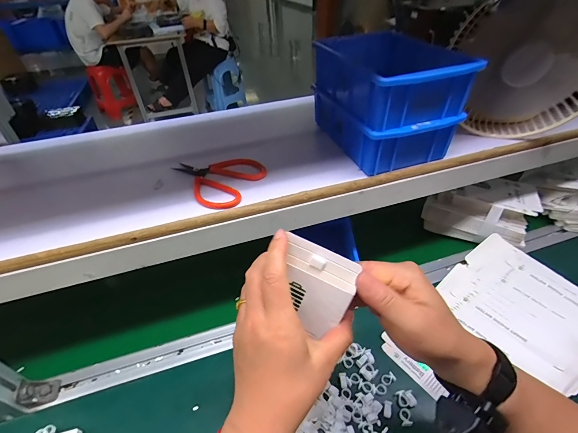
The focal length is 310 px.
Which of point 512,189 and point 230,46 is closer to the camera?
point 512,189

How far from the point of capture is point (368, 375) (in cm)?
41.9

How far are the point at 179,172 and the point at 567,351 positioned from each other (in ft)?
1.835

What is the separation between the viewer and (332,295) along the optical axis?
26.1 centimetres

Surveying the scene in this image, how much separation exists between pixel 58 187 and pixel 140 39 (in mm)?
2398

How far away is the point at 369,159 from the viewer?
386 millimetres

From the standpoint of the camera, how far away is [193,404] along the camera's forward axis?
1.338 ft

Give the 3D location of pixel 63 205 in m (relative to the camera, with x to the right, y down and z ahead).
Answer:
(-0.290, -0.014, 0.393)

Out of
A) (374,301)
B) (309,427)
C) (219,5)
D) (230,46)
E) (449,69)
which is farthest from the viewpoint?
(230,46)

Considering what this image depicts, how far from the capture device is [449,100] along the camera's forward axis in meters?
0.354

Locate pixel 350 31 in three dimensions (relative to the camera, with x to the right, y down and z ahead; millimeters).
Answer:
(225, -679, 1123)

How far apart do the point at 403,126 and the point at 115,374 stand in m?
0.518

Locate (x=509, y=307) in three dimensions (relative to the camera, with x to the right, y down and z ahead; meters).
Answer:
(0.321, 0.133, 0.445)

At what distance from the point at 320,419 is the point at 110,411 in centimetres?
28.1

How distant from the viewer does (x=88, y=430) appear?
1.291 feet

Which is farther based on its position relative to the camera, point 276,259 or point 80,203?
point 80,203

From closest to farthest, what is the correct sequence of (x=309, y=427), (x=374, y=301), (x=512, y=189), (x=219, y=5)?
(x=374, y=301) → (x=309, y=427) → (x=512, y=189) → (x=219, y=5)

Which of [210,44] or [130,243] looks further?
[210,44]

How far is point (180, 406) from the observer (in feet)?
1.340

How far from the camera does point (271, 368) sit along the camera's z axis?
22.5 cm

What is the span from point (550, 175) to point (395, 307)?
1.951ft

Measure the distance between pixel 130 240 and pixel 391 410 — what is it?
37.7cm

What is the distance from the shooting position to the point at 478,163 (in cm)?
43.1
